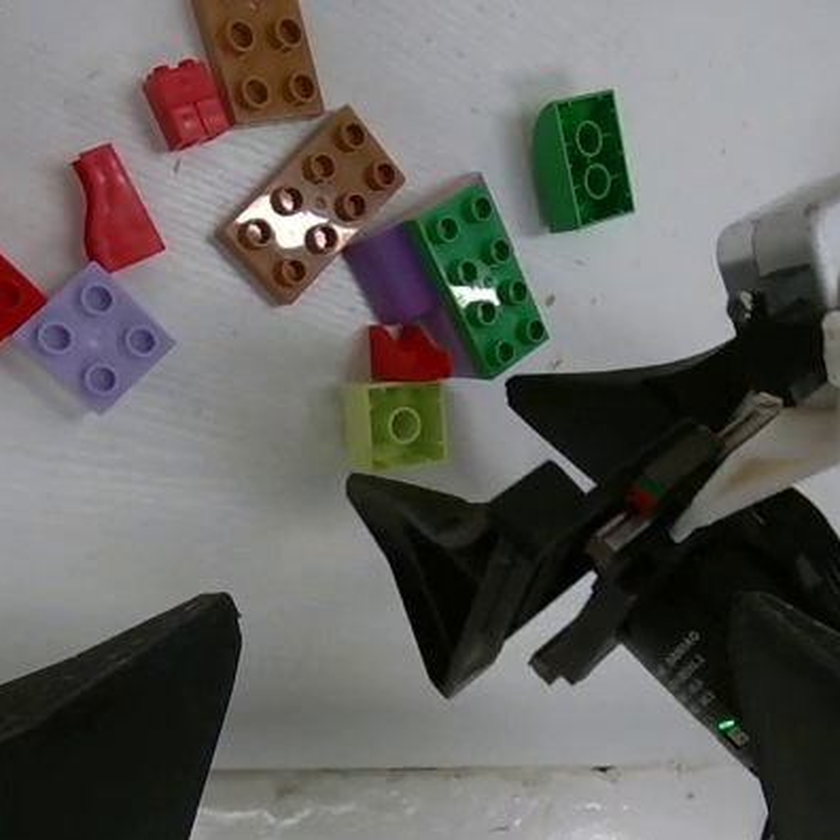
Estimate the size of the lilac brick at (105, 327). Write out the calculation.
Physical span ≈ 3.1 cm
Edge pixels: (57, 376), (134, 299)
Apparent span = √((134 - 57)² + (376 - 299)²) = 109 px
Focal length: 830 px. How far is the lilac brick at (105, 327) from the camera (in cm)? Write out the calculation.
Depth = focal length · physical span / apparent span = 830 · 3.1 / 109 = 23.6 cm
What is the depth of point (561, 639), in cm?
24.3
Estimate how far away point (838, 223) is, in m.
0.145
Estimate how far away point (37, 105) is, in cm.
23.4
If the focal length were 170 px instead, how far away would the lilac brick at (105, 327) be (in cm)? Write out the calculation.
Depth = focal length · physical span / apparent span = 170 · 3.1 / 109 = 4.8 cm
